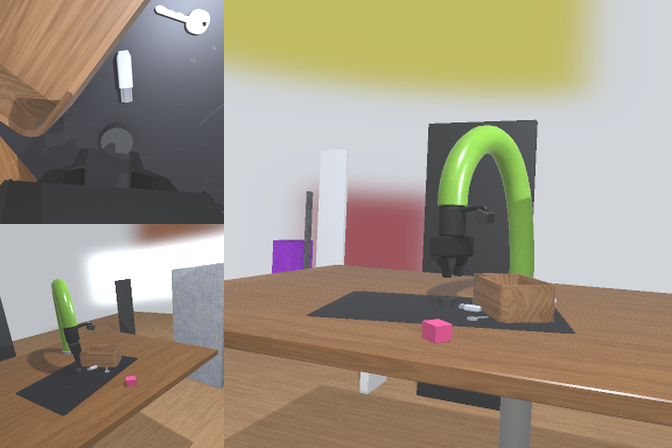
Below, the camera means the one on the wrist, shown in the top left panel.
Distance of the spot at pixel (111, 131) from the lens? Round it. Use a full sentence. From where the picture was taken, the spot at pixel (111, 131) is about 8 inches away.
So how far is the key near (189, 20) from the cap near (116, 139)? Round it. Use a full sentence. The actual distance between the key near (189, 20) and the cap near (116, 139) is close to 5 inches.
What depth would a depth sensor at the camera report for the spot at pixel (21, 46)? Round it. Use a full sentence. The distance between the camera and the spot at pixel (21, 46) comes out to 7 inches.
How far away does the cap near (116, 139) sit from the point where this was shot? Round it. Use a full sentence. From the viewpoint of this photo, the cap near (116, 139) is 8 inches away.
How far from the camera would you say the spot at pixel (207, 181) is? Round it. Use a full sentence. The estimated depth of the spot at pixel (207, 181) from the camera is 9 inches.
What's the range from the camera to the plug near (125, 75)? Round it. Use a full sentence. The plug near (125, 75) lies at roughly 7 inches from the camera.
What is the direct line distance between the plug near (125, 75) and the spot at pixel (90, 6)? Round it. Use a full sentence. The plug near (125, 75) and the spot at pixel (90, 6) sit about 3 inches from each other.
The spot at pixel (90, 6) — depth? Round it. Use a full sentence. As far as I can tell, the spot at pixel (90, 6) is 7 inches from the camera.
